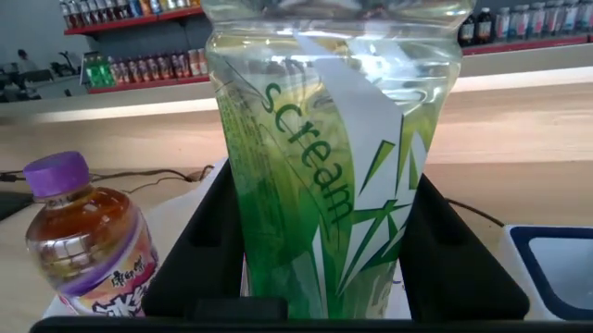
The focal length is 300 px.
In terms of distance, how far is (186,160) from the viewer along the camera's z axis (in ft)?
2.078

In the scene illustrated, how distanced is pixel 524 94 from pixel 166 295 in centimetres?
56.7

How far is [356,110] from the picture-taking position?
6.9 cm

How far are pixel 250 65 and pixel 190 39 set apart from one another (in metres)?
2.250

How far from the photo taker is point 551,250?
26.5 centimetres

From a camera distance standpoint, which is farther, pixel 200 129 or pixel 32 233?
pixel 200 129

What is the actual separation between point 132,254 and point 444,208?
18.2 cm

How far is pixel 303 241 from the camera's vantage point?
0.274ft

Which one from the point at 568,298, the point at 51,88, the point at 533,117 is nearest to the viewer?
the point at 568,298

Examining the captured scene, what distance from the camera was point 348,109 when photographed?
0.069m

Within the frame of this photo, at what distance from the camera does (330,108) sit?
6.9 cm

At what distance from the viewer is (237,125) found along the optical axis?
0.077 meters

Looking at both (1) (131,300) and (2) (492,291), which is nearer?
(2) (492,291)

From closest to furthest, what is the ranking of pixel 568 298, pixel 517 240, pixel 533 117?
pixel 568 298, pixel 517 240, pixel 533 117

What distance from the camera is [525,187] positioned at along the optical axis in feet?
1.497

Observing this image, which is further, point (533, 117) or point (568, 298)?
point (533, 117)

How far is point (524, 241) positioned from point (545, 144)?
317mm

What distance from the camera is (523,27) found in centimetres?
151.7

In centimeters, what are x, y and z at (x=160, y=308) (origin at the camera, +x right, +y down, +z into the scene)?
(-2.9, 3.0, 6.5)

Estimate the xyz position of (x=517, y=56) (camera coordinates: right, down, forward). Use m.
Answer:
(0.318, -0.161, 0.437)

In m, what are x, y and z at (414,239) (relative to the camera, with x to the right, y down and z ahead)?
(0.034, 0.020, 0.087)

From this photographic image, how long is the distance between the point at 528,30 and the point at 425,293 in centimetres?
197.3

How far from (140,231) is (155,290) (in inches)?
5.79
